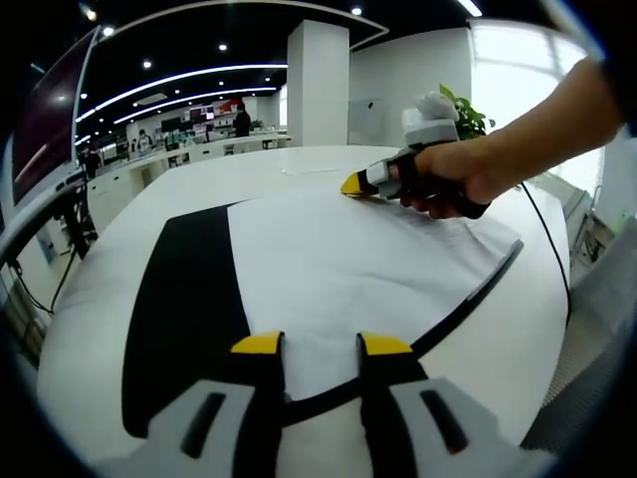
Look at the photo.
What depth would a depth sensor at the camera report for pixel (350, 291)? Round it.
0.15 metres
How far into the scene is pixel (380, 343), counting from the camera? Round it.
0.09 metres
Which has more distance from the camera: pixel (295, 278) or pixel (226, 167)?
pixel (226, 167)
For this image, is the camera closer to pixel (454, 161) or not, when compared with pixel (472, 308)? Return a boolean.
false
